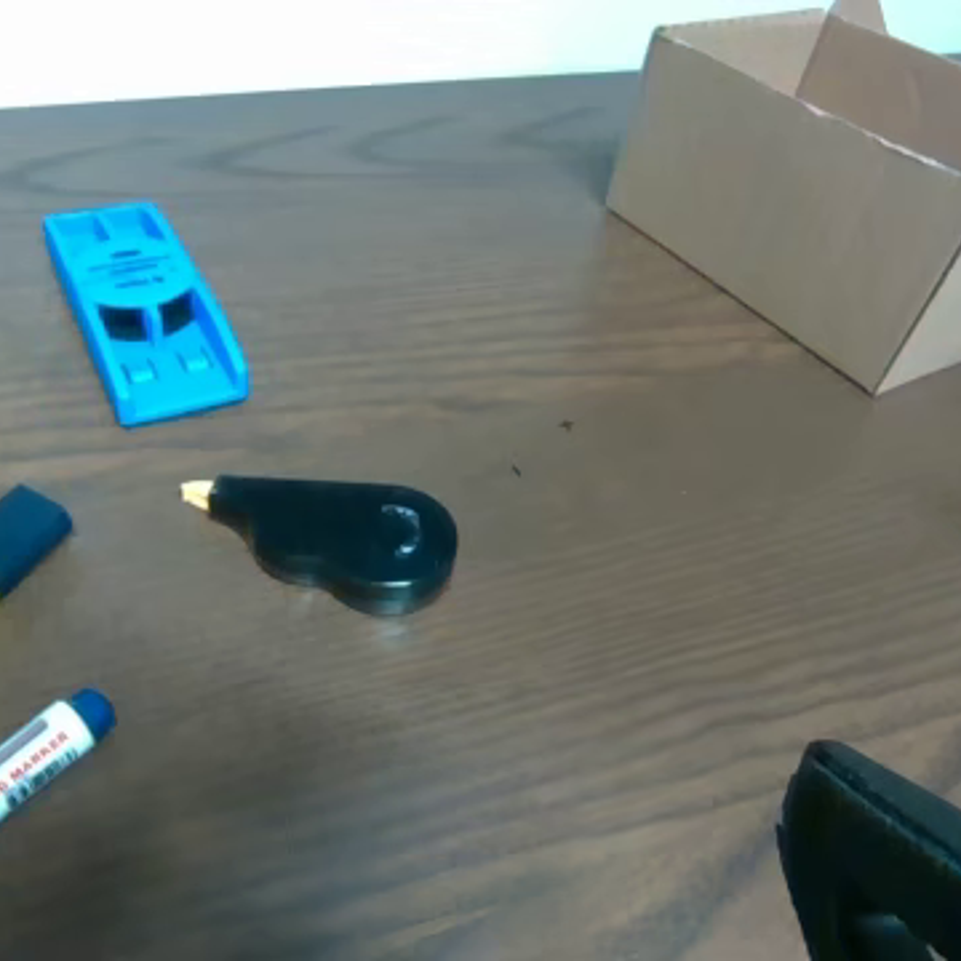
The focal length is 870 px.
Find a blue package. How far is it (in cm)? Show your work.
Pixel: (148, 316)
Edge pixels: (84, 333), (205, 282)
Size in pixels = sqrt((205 - 84)**2 + (333 - 282)**2) = 131 px
True size ~ 5.4 cm
Depth = focal length * true size / size in pixels = 870 * 5.4 / 131 = 35.9 cm
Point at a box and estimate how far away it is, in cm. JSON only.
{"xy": [895, 198], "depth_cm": 34.6}
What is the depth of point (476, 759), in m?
0.248
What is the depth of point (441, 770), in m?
0.245
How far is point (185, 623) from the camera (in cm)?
27.3
